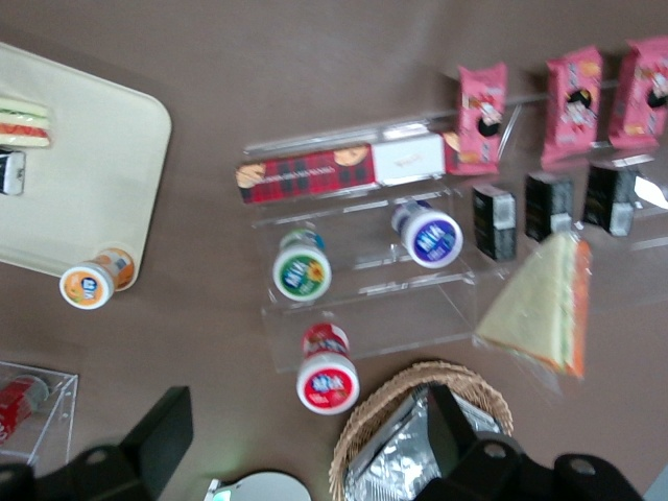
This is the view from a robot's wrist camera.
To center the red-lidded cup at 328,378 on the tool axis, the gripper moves 0.1 cm left and 8.6 cm down.
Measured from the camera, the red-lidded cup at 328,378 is 35.9 cm away.
